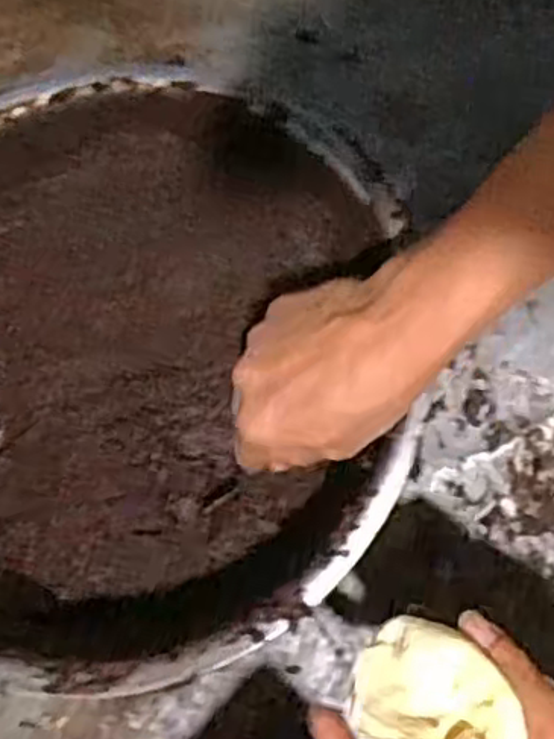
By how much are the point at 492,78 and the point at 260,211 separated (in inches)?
9.63

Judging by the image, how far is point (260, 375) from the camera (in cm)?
44.2

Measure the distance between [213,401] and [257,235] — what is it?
0.11 m

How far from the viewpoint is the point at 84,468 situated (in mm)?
590

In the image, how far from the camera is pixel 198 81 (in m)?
0.55

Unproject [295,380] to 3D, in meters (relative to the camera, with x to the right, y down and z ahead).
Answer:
(0.010, 0.004, 0.432)

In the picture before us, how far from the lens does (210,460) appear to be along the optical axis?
587mm

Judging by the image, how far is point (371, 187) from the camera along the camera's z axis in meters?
0.52

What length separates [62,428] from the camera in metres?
0.60

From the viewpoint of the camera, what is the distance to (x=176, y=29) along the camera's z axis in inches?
27.38

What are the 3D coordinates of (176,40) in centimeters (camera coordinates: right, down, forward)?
(-7.7, -25.8, 69.8)

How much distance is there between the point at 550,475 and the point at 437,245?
0.26 metres

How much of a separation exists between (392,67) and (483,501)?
339 millimetres

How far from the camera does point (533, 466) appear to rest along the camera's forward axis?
0.60 meters

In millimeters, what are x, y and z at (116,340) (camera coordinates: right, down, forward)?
(-100, -20, 596)

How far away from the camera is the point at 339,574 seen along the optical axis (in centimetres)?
47.7

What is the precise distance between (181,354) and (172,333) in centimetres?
1.5

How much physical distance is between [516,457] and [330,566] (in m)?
0.18
